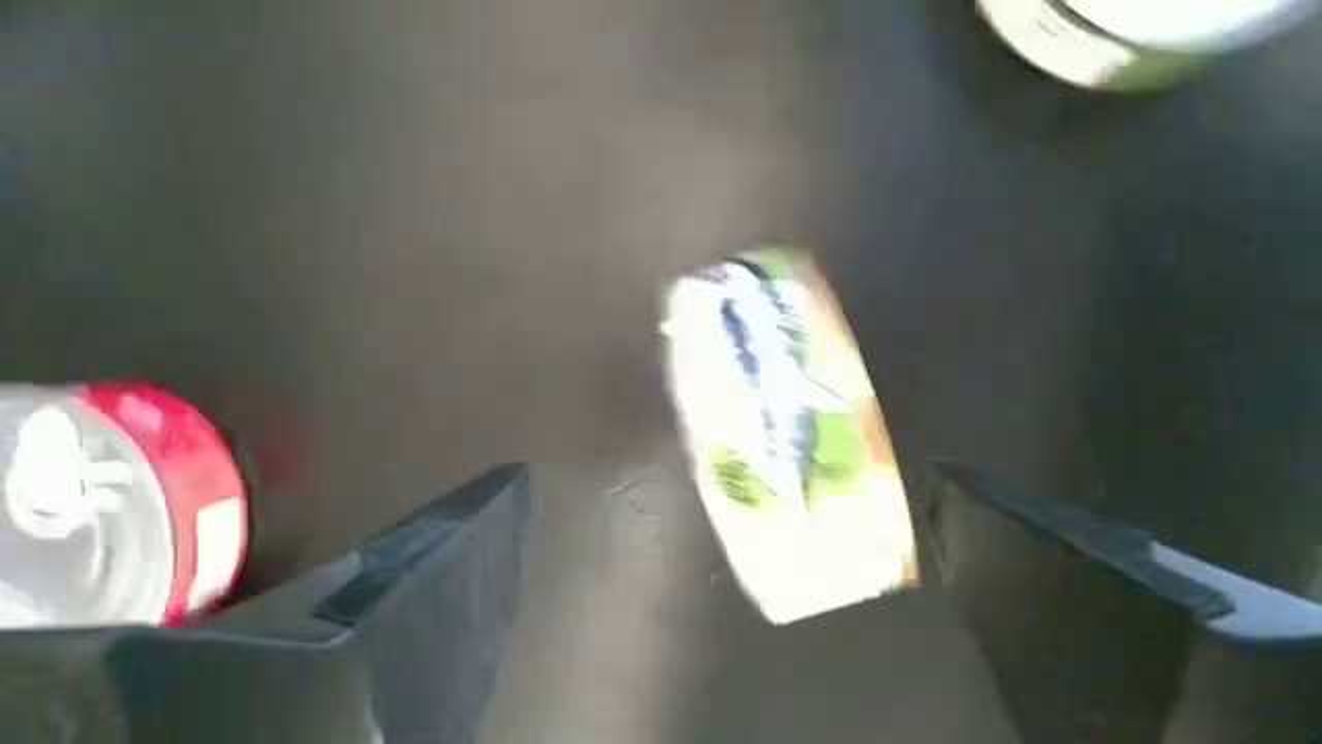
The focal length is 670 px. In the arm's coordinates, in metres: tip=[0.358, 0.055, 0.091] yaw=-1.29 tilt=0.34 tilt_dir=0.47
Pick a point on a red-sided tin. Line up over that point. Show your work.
Red-sided tin: at (120, 484)
Spot straight below the gripper: (730, 464)
Offset right in the image ≈ -0.176 m
Offset up in the image ≈ -0.016 m
Image right, in the arm's axes = (cos(yaw), sin(yaw)) = (cos(-1.29), sin(-1.29)) = (0.277, -0.961)
Image up, in the arm's axes = (-sin(yaw), cos(yaw)) = (0.961, 0.277)
Move = offset right × image right + offset up × image up = -0.176 × (0.277, -0.961) + (-0.016) × (0.961, 0.277) = (-0.064, 0.165) m
Goal = tip + move = (0.358, 0.055) + (-0.064, 0.165) = (0.294, 0.220) m
Distance to move = √((-0.064)² + 0.165²) = 0.177 m
Lined up already (within 0.02 m)? 0.177 ≥ 0.02, so no
